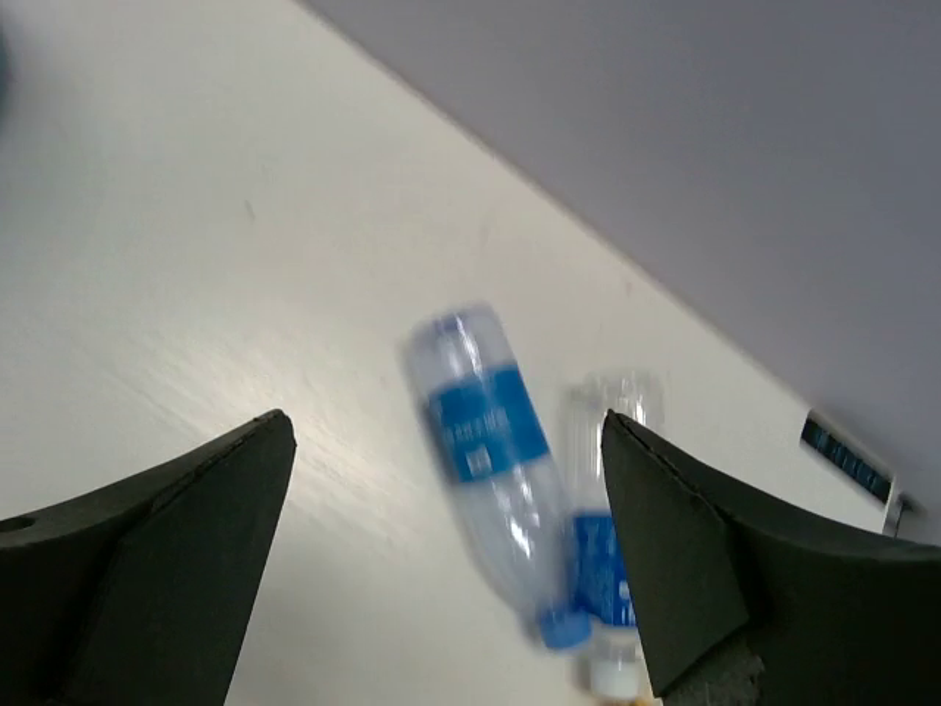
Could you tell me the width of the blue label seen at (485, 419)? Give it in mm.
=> 61
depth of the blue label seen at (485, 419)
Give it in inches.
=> 13.7
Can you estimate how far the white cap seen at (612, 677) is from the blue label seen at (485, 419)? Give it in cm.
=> 18.7
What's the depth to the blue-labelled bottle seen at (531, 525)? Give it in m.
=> 0.403
